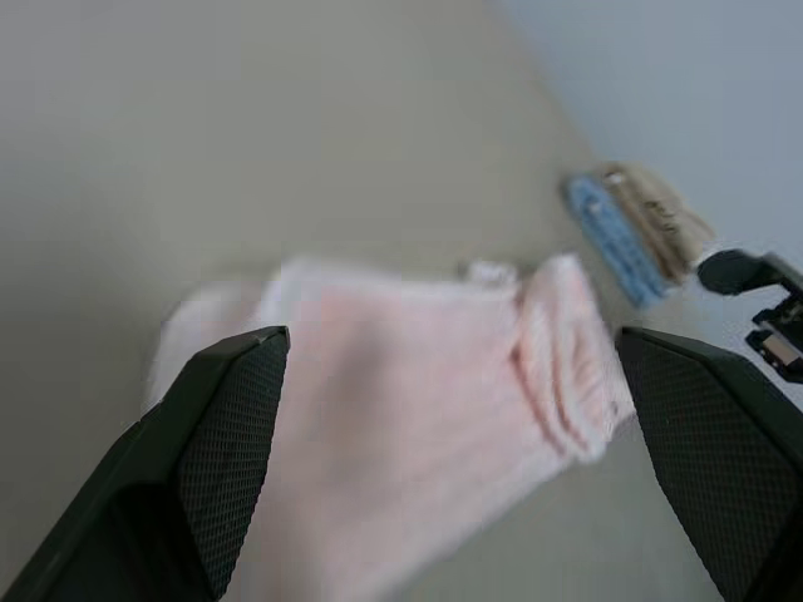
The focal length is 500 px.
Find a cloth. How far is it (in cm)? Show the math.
Position in the image: (592, 206)
Endpoints: (574, 178), (657, 302)
Apparent size = √((657 - 574)² + (302 - 178)²) = 149 px
Physical size ≈ 16.8 cm
Depth = focal length × physical size / apparent size = 500 × 16.8 / 149 = 56.4 cm
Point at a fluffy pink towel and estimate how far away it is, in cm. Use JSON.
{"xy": [436, 400], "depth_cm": 22.8}
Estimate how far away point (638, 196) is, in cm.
53.4
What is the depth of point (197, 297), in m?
0.167
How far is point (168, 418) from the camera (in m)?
0.065
